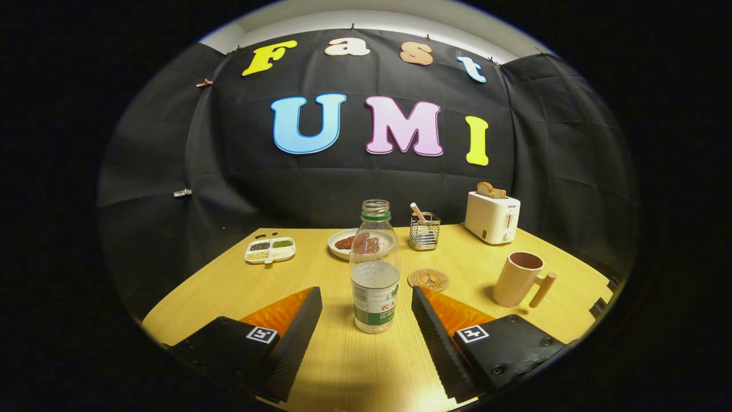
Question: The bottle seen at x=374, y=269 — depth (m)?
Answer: 0.189 m

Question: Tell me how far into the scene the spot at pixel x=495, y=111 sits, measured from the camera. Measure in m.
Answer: 0.803 m

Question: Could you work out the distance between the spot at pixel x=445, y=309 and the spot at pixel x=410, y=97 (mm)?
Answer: 923 mm

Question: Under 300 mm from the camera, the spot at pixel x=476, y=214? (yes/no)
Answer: no

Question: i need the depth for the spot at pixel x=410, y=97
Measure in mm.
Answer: 700 mm

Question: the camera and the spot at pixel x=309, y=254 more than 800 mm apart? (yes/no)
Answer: no

